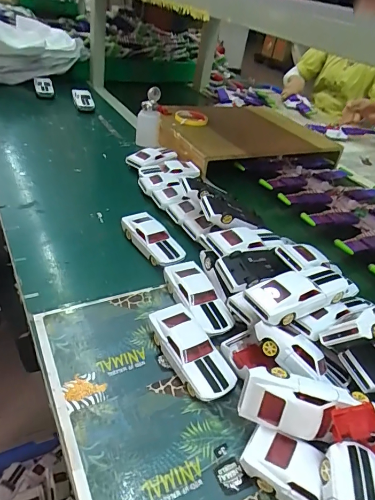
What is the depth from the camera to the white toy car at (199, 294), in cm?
51.4
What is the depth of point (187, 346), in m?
0.43
